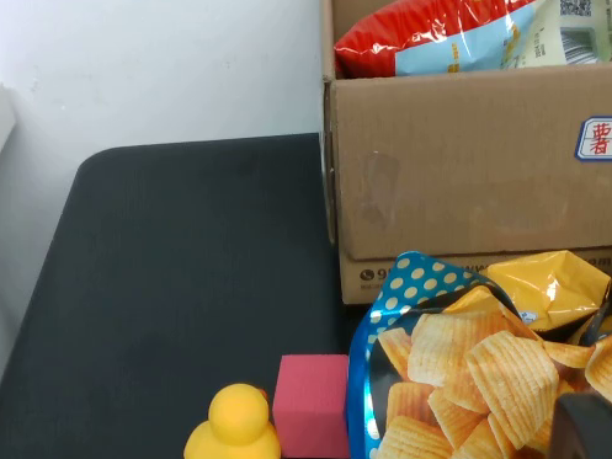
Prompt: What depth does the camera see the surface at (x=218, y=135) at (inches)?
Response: 27.9 in

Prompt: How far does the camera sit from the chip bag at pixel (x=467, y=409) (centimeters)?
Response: 32.6 cm

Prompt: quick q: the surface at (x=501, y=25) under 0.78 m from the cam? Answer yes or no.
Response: Yes

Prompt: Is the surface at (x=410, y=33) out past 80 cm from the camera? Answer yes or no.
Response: No

